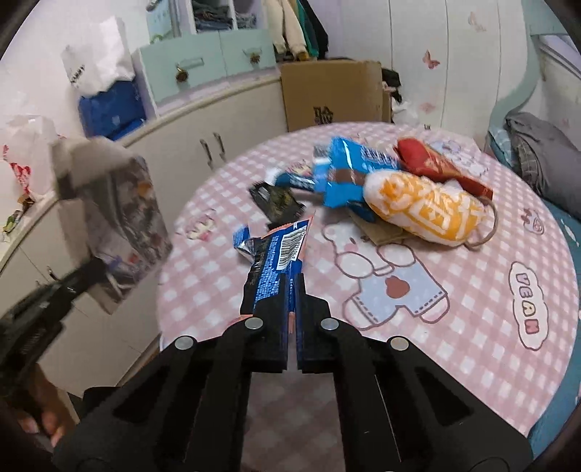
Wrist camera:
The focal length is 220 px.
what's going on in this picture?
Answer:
A black gripper reaches over a table with a pink checked cloth and a pile of colourful packets, with pale cabinets and a cardboard box behind.
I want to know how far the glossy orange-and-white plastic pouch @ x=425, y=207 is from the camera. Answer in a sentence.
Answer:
It's about 15.2 centimeters away.
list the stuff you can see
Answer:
Black gripper, checked tablecloth, blue, red and orange-and-white packets, a black crumpled item, a cardboard box and pale cabinets.
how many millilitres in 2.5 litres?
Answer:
2.5 litres is 2500 millilitres.
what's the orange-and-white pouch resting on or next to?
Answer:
It's on the table, next to the red and blue packets.
